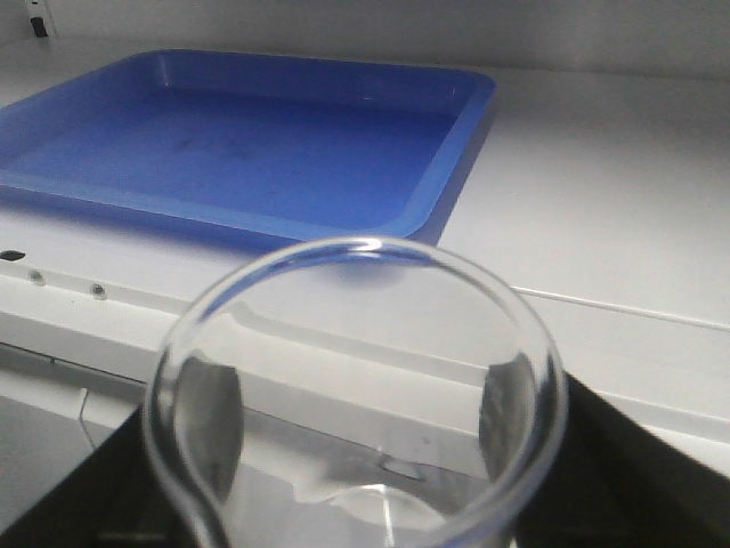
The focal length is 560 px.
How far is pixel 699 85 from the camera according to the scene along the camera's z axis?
52.2cm

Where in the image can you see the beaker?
(359,400)

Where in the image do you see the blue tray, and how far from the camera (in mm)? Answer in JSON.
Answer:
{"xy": [252, 137], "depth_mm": 439}

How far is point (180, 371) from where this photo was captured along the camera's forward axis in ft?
0.32

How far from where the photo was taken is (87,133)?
1.487 ft

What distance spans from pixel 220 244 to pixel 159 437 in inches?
9.40

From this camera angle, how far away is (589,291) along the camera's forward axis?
27.6cm

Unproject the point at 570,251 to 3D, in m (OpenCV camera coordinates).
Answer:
(0.112, -0.002, 0.305)

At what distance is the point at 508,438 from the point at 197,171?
1.115ft

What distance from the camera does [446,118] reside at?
456 mm

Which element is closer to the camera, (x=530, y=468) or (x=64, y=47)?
(x=530, y=468)

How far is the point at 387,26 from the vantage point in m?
0.60

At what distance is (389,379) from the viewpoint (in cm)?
22.9

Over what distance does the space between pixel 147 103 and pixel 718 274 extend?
0.46 metres

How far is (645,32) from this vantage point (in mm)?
527

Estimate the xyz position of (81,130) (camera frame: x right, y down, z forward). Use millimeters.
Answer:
(-226, -101, 456)

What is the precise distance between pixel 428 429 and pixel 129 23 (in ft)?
2.20

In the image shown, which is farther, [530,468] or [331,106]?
[331,106]
